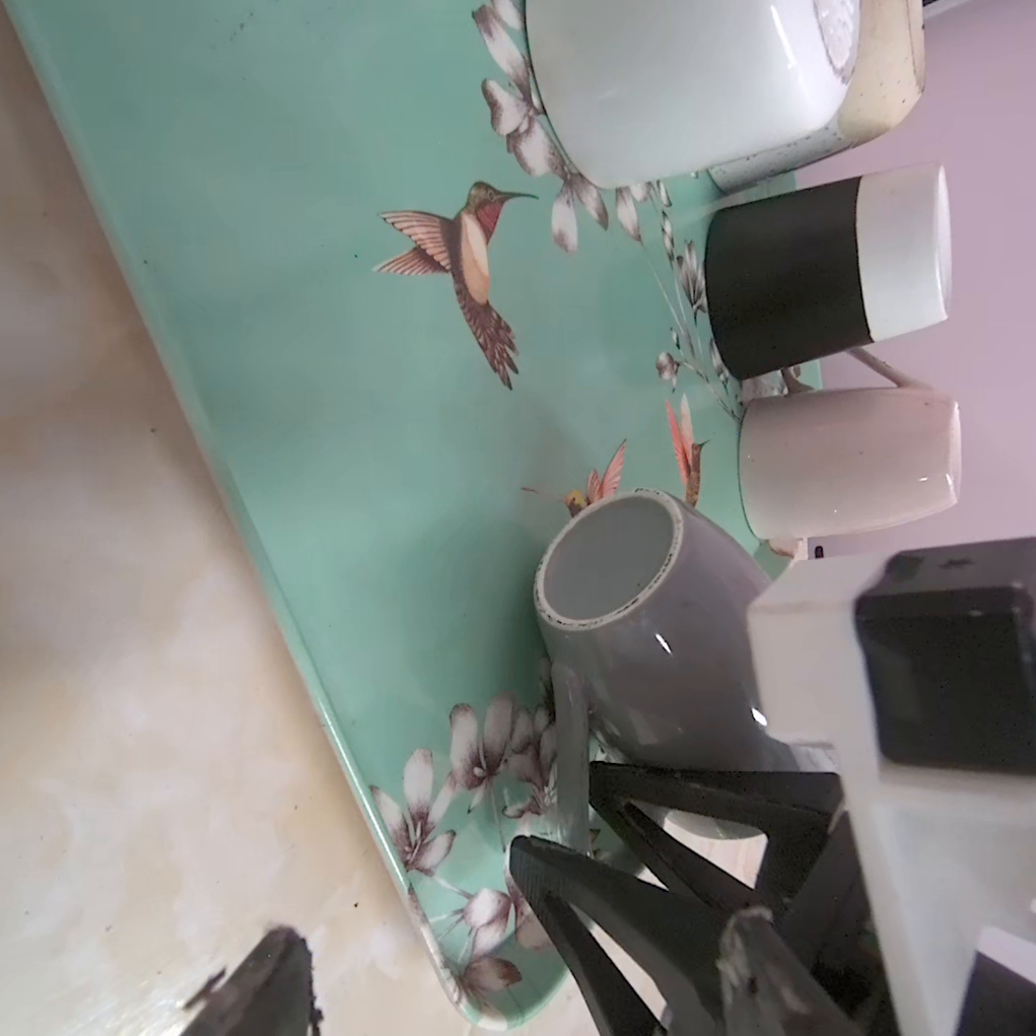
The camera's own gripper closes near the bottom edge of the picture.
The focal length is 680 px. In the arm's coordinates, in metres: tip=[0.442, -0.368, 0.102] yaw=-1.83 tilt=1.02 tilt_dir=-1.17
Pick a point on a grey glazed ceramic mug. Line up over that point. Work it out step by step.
Grey glazed ceramic mug: at (644, 580)
Where the gripper would land: (191, 855)
Error right in the image ≈ 0.099 m
Error up in the image ≈ 0.058 m
Image right, in the arm's axes = (cos(yaw), sin(yaw)) = (cos(-1.83), sin(-1.83)) = (-0.256, -0.967)
Image up, in the arm's axes = (-sin(yaw), cos(yaw)) = (0.967, -0.256)
Move = error right × image right + error up × image up = 0.099 × (-0.256, -0.967) + 0.058 × (0.967, -0.256) = (0.031, -0.111) m
Goal = tip + move = (0.442, -0.368) + (0.031, -0.111) = (0.473, -0.479) m
Distance to move = √(0.031² + (-0.111)²) = 0.115 m
Lined up to begin with (within 0.02 m)? 0.115 ≥ 0.02, so no
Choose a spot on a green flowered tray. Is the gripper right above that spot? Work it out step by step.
Green flowered tray: at (428, 340)
Where the gripper would land: (191, 855)
Error right in the image ≈ 0.060 m
Error up in the image ≈ 0.125 m
Image right, in the arm's axes = (cos(yaw), sin(yaw)) = (cos(-1.83), sin(-1.83)) = (-0.256, -0.967)
Image up, in the arm's axes = (-sin(yaw), cos(yaw)) = (0.967, -0.256)
Move = error right × image right + error up × image up = 0.060 × (-0.256, -0.967) + 0.125 × (0.967, -0.256) = (0.106, -0.090) m
Goal = tip + move = (0.442, -0.368) + (0.106, -0.090) = (0.548, -0.458) m
Distance to move = √(0.106² + (-0.090)²) = 0.139 m
Lined up (within 0.02 m)? 0.139 ≥ 0.02, so no
